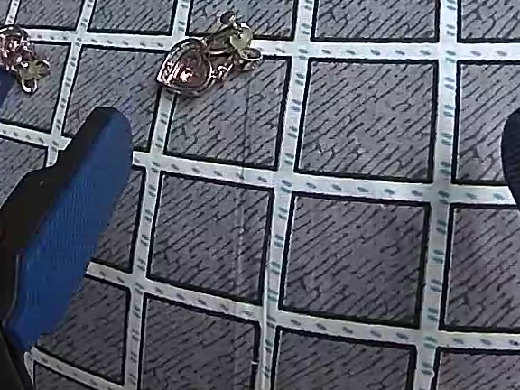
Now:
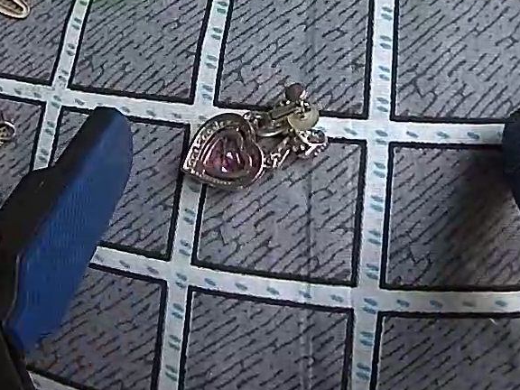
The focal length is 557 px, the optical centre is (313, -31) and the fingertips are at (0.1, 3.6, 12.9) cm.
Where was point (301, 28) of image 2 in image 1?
out of view
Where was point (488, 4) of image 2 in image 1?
out of view
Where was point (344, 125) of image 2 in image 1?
[275, 46]
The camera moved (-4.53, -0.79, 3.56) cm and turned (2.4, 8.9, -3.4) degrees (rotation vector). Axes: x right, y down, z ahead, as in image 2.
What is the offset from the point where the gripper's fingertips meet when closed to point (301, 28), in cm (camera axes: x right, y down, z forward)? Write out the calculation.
Match in image 1: out of view, so can't triangulate
Depth ≈ 13.9 cm
Right of the camera = (x - centre x) × depth / focal length = (301 - 313) × 13.9 / 557 = -0.3 cm
Down from the camera = (y - centre y) × depth / focal length = (28 - (-31)) × 13.9 / 557 = 1.5 cm
Offset = (right, down, depth) - fingertips = (-0.3, 1.5, 13.9) - (0.1, 3.6, 12.9) = (-0.4, -2.1, 1.0) cm
Between the fingers? no
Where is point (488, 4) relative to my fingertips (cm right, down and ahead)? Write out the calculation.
Match in image 1: out of view, so can't triangulate
Depth ≈ 13.5 cm
Right of the camera ≈ 4.4 cm
Down from the camera ≈ 0.9 cm
Offset = (right, down, depth) - fingertips = (4.4, 0.9, 13.5) - (0.1, 3.6, 12.9) = (4.3, -2.7, 0.6) cm
Between the fingers? no
